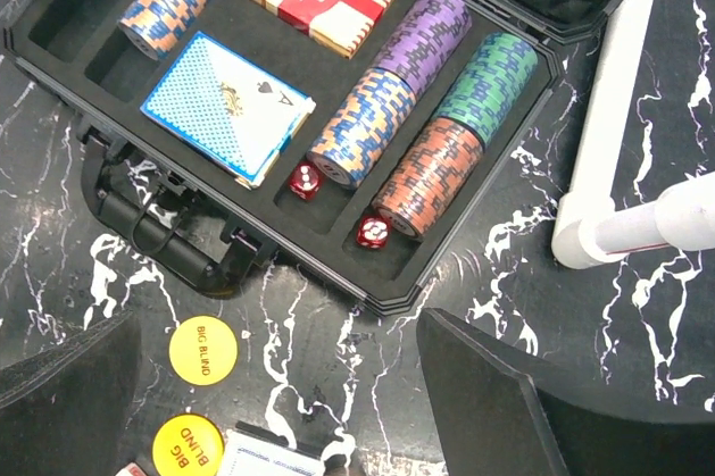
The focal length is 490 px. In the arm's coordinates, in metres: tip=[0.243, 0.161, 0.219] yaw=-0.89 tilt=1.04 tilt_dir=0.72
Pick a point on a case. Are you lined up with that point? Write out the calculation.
Case: pixel (69, 48)
Spot straight below the gripper: (297, 329)
Error right in the image ≈ -0.162 m
Error up in the image ≈ 0.202 m
Image right, in the arm's axes = (cos(yaw), sin(yaw)) = (cos(-0.89), sin(-0.89)) = (0.629, -0.777)
Image up, in the arm's axes = (-sin(yaw), cos(yaw)) = (0.777, 0.629)
Move = error right × image right + error up × image up = -0.162 × (0.629, -0.777) + 0.202 × (0.777, 0.629) = (0.055, 0.253) m
Goal = tip + move = (0.243, 0.161) + (0.055, 0.253) = (0.298, 0.414) m
Distance to move = √(0.055² + 0.253²) = 0.259 m
Lined up (within 0.02 m)? 0.259 ≥ 0.02, so no
